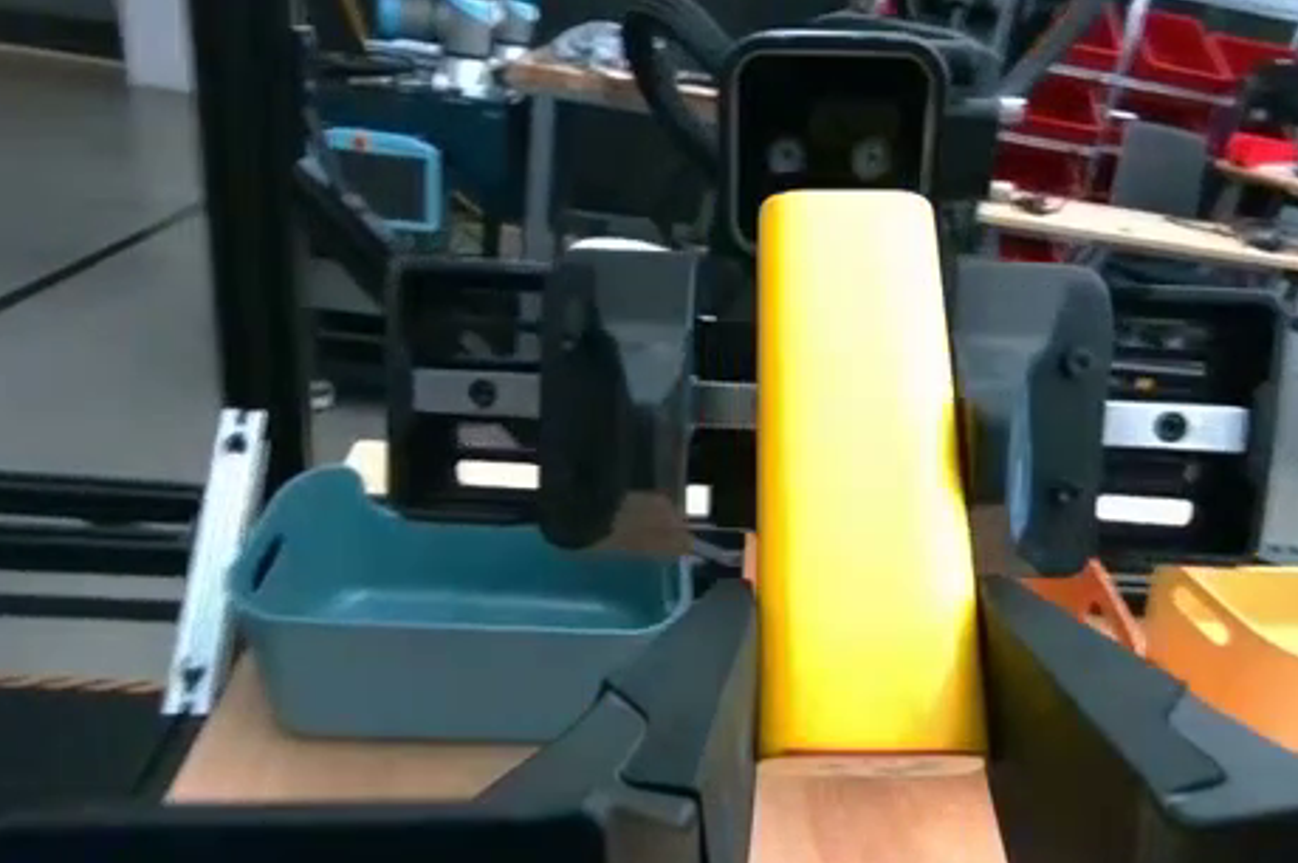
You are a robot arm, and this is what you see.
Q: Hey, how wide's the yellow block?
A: 0.9 inches
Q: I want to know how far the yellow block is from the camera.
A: 4.0 inches
